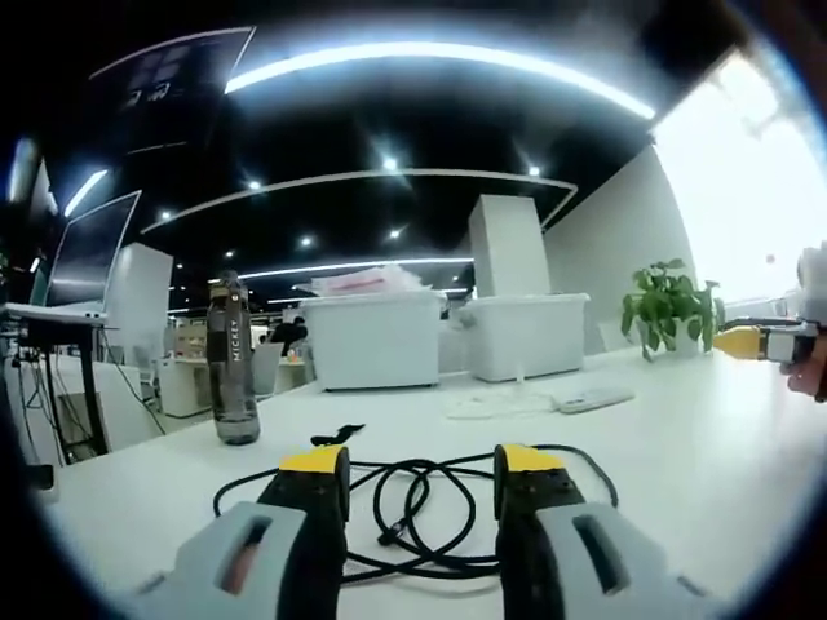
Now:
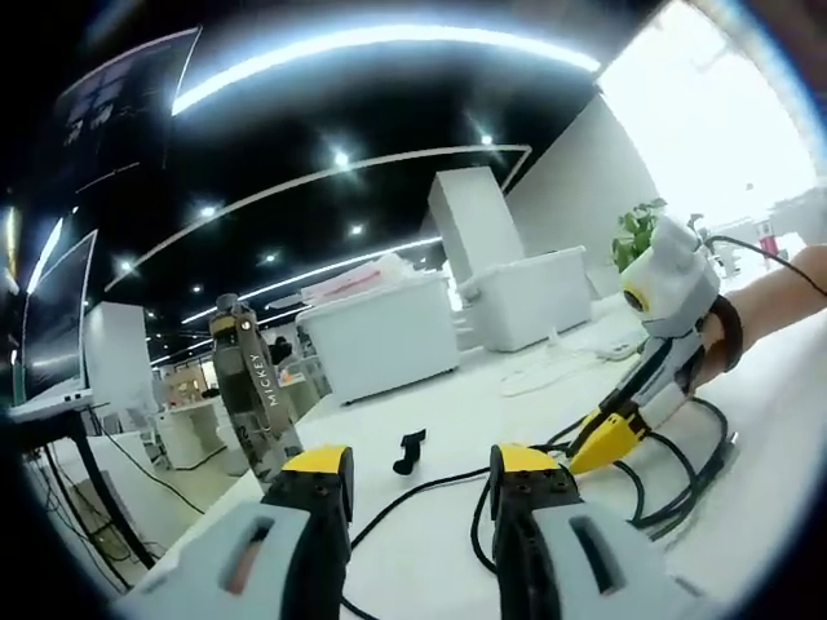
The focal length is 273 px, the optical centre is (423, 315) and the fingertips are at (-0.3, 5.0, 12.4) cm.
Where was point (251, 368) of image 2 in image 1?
[229, 330]
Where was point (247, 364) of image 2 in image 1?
[227, 327]
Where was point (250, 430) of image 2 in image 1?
[221, 380]
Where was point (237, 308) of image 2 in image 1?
[232, 282]
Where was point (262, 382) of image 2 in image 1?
[233, 342]
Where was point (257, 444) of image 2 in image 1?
[224, 395]
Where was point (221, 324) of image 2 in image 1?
[218, 292]
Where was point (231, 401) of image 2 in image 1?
[211, 352]
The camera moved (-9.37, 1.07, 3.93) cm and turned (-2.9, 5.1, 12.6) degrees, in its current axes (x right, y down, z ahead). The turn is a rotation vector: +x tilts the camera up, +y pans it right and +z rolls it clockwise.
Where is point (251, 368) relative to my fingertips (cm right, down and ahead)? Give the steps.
In image 1: (229, 330)
Lens distortion: too large to triangulate
Estimated depth ≈ 21.8 cm
Right of the camera ≈ -16.3 cm
Down from the camera ≈ 5.1 cm
From the fingertips = (right, down, depth) - fingertips = (-16.3, 5.1, 21.8) - (-0.3, 5.0, 12.4) = (-16.0, 0.1, 9.4) cm
If I closed now, would that point be between the fingertips? no
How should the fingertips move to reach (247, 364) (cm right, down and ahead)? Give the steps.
In image 1: (227, 327)
Lens distortion: too large to triangulate
Estimated depth ≈ 21.8 cm
Right of the camera ≈ -16.8 cm
Down from the camera ≈ 4.7 cm
From the fingertips = (right, down, depth) - fingertips = (-16.8, 4.7, 21.8) - (-0.3, 5.0, 12.4) = (-16.5, -0.3, 9.4) cm
If I closed now, would that point be between the fingertips? no
